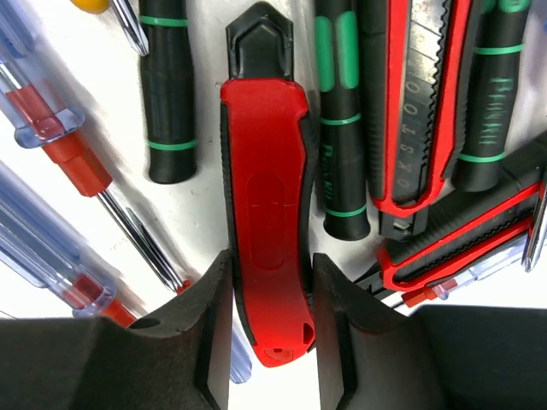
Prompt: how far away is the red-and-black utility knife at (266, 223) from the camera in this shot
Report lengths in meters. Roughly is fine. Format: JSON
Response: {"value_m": 0.12}

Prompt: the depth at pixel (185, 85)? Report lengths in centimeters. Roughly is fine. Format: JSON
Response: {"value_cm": 10}

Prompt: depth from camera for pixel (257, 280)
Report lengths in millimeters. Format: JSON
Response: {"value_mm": 135}

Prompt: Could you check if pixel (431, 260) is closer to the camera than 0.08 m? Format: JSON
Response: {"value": false}

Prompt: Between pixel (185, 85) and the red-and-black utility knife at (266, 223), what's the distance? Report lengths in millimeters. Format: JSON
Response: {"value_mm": 53}

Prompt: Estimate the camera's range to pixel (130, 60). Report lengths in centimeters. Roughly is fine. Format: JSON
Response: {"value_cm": 10}

